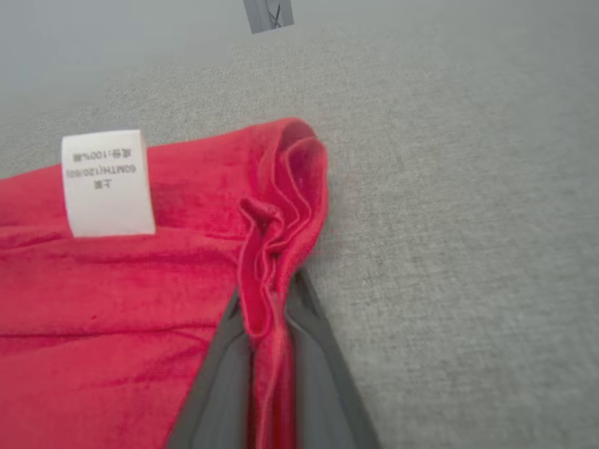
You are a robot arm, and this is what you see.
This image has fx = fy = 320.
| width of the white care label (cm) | 3 |
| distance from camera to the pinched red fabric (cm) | 8 |
